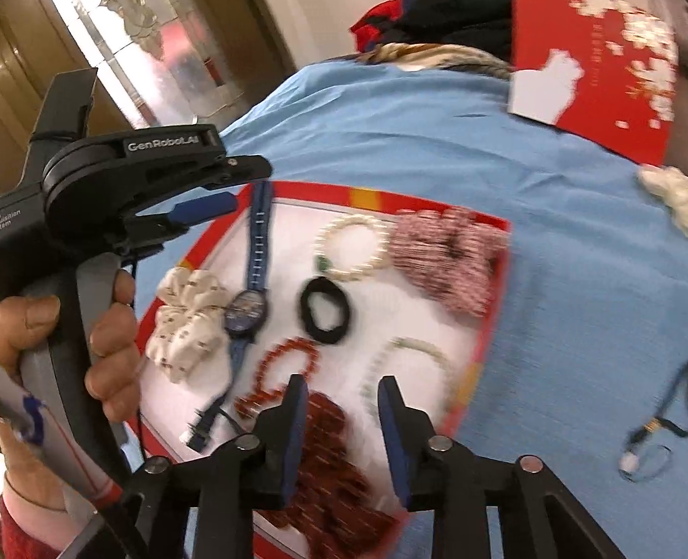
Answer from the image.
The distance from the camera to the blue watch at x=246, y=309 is 22 cm.
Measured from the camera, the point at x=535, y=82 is 28 cm away.
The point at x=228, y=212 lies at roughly 21 cm from the camera.
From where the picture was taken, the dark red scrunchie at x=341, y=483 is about 12 cm away.
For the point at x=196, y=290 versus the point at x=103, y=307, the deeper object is the point at x=196, y=290.
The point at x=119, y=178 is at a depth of 9 cm.
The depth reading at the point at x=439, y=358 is 18 cm.
